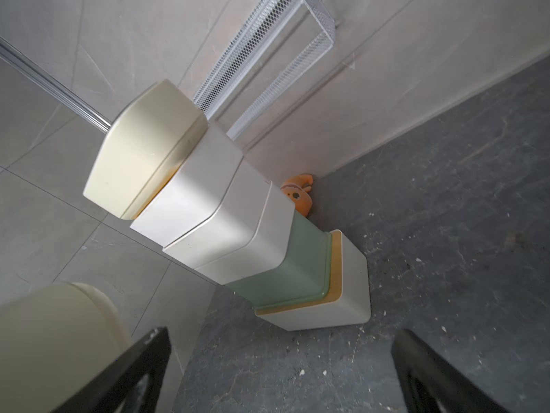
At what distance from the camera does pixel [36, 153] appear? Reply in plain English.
The depth of pixel [36, 153] is 71 centimeters.
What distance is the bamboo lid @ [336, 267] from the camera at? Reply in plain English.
The photo places the bamboo lid @ [336, 267] at a depth of 38 centimeters.
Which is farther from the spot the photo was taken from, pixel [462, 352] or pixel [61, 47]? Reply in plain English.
Seen from the camera, of pixel [462, 352] and pixel [61, 47] the further one is pixel [61, 47].
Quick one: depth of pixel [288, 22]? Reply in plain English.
Seen from the camera, pixel [288, 22] lies at a depth of 49 centimeters.
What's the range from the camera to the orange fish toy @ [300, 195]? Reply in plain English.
The distance between the lens and the orange fish toy @ [300, 195] is 66 centimeters.
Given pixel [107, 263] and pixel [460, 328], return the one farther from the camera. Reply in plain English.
Depth comparison of pixel [107, 263] and pixel [460, 328]: the farther is pixel [107, 263].
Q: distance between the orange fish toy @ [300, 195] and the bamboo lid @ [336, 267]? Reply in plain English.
The estimated distance from the bamboo lid @ [336, 267] to the orange fish toy @ [300, 195] is 30 centimeters.
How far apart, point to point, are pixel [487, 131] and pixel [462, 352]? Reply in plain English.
The estimated distance from pixel [462, 352] to pixel [487, 131] is 37 centimeters.
